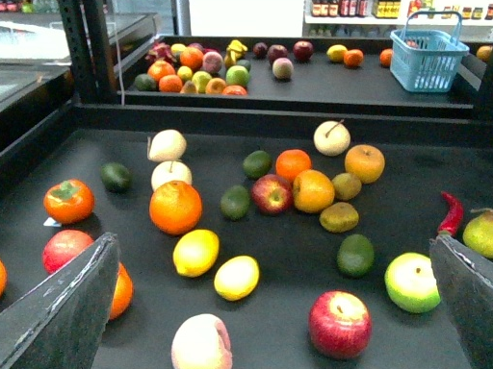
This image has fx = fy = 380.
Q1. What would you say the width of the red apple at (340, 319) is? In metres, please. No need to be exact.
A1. 0.08 metres

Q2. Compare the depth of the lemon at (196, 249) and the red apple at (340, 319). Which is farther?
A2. the lemon

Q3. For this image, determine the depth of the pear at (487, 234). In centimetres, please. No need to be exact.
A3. 67 centimetres

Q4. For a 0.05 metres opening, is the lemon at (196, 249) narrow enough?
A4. no

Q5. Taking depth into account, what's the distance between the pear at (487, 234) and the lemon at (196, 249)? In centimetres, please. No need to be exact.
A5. 51 centimetres

